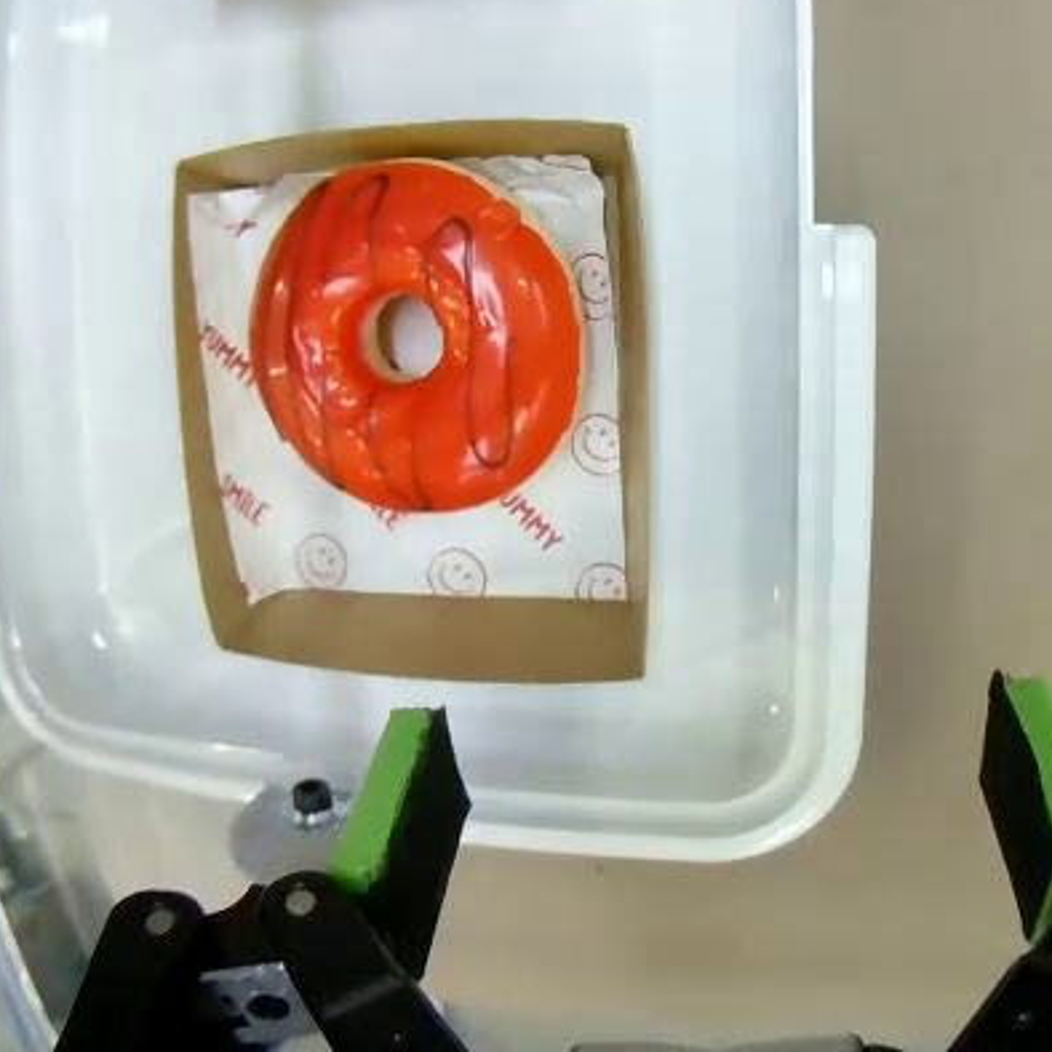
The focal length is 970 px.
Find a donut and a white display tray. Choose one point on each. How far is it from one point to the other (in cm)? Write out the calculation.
Donut: pixel (383, 236), depth ≈ 22.7 cm
White display tray: pixel (655, 9), depth ≈ 24.4 cm
Offset in the image plane ≈ 9.3 cm
Depth offset = 24.4 - 22.7 = 1.7 cm
Straight-line distance = √(offset in the image plane² + depth offset²) = √(9.3² + 1.7²) = 9.5 cm
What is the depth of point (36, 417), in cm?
29.8
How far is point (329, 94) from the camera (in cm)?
26.4
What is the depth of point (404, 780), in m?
0.115
